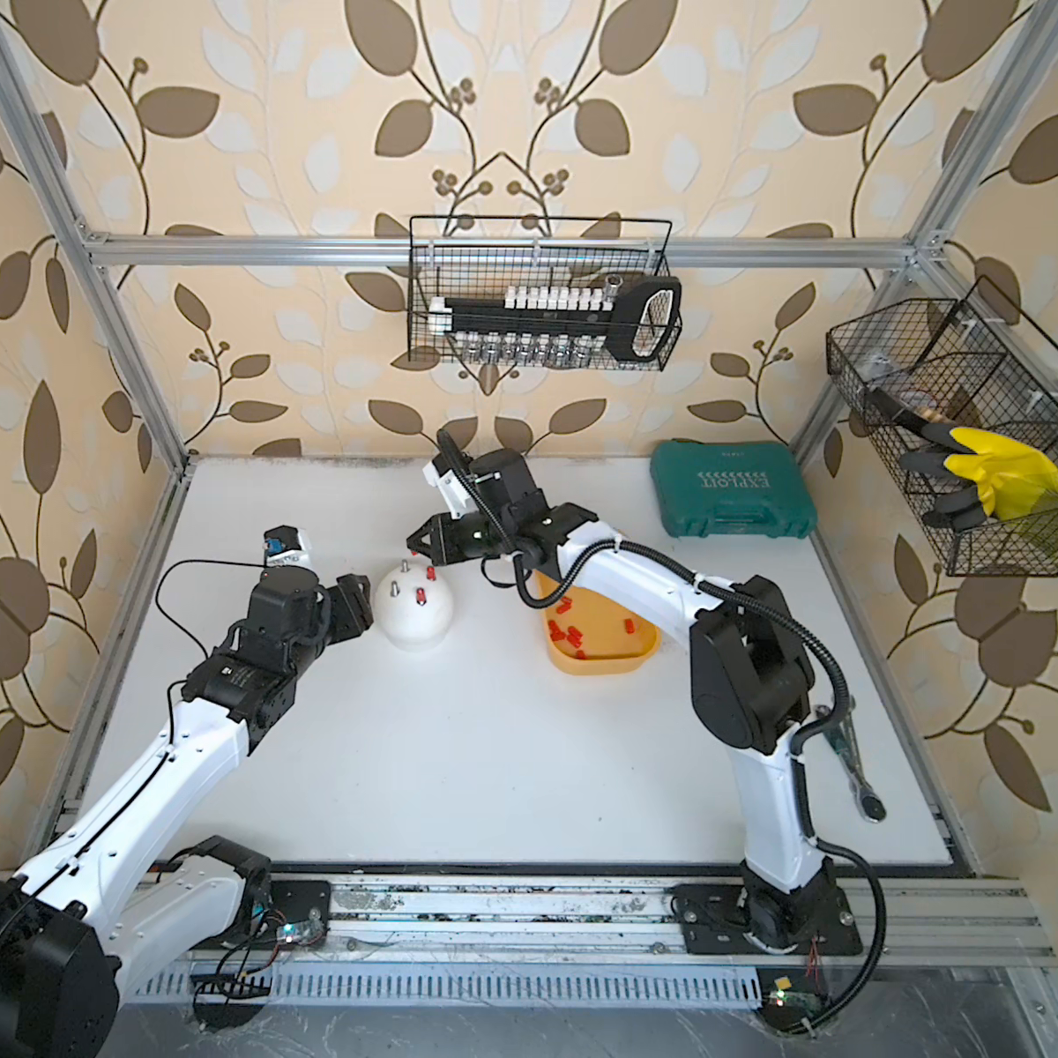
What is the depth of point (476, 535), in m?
0.80
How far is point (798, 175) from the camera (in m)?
0.87
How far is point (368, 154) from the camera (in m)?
0.85
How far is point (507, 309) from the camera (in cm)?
84.0
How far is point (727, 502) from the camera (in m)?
1.10
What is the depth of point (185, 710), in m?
0.55
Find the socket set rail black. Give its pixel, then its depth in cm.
(637, 319), 85.6 cm
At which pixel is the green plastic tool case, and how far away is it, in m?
(705, 488), 1.125 m
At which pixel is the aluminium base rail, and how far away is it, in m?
(382, 942), 0.737 m
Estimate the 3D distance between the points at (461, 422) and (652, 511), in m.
0.38
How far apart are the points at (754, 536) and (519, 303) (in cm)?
58.7
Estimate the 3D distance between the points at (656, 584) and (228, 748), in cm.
40.1
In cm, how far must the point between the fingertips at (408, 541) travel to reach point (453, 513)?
11.2
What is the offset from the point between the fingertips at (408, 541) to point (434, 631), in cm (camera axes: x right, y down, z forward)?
3.6, 12.8, 1.2
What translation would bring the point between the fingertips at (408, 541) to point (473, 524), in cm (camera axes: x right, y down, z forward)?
8.6, -2.5, -10.3
